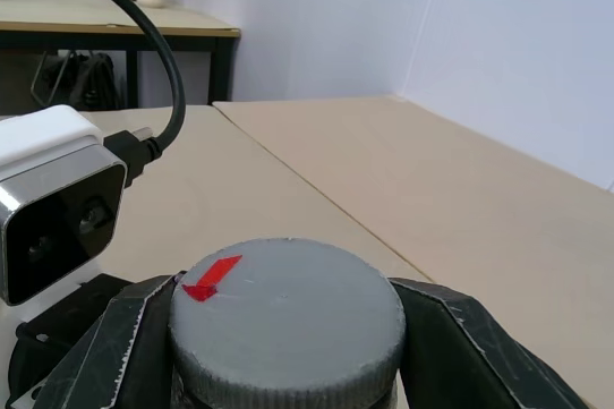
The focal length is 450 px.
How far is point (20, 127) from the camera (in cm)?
11.5
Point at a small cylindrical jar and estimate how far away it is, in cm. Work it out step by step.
Location: (288, 329)
Edge pixels: (176, 351), (394, 384)
Size in pixels = √((394 - 176)² + (384 - 351)²) = 220 px
Actual size ≈ 4.0 cm
Distance = focal length × actual size / size in pixels = 450 × 4.0 / 220 = 8.2 cm
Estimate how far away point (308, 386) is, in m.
0.071
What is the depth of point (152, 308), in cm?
8.1
